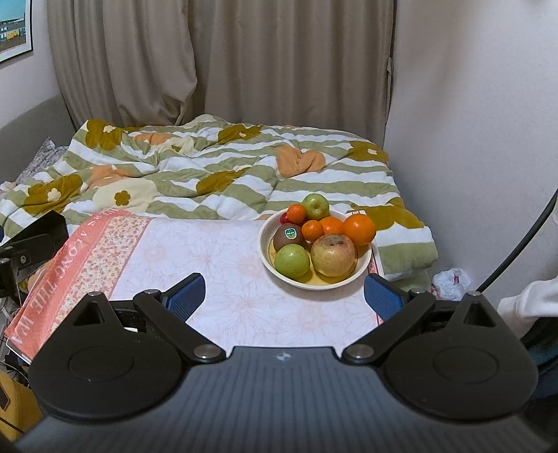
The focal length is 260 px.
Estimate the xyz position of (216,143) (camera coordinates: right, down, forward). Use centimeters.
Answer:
(-32.9, -36.4, 123.8)

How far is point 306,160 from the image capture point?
3.496ft

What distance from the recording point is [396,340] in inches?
2.42

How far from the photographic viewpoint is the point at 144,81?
1216 millimetres

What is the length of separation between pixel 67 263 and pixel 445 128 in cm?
123.2

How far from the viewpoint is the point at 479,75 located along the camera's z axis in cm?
56.1

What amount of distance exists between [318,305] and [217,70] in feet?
4.566

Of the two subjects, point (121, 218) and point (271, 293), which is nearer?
point (271, 293)

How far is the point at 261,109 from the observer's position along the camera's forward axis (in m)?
1.499

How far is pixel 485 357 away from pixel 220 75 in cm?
158.3

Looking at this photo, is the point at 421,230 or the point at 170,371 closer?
the point at 170,371

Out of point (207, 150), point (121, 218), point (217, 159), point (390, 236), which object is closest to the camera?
point (121, 218)

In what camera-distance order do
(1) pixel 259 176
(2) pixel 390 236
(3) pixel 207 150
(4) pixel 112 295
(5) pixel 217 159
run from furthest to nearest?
(3) pixel 207 150 > (5) pixel 217 159 > (1) pixel 259 176 > (2) pixel 390 236 > (4) pixel 112 295

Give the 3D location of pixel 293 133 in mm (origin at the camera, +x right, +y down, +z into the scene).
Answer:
(58, -439, 1336)

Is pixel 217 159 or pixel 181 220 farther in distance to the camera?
pixel 217 159

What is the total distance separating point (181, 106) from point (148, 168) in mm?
511

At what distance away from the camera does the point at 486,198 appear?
24.37 inches

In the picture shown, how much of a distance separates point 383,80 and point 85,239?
1.481 metres

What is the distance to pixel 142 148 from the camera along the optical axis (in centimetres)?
109.4

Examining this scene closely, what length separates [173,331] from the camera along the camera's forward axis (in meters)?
0.066

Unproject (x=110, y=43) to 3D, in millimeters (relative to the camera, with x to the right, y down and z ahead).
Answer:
(-1023, -1026, 1025)

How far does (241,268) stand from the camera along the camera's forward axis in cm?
44.5

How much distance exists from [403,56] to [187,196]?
1.213m
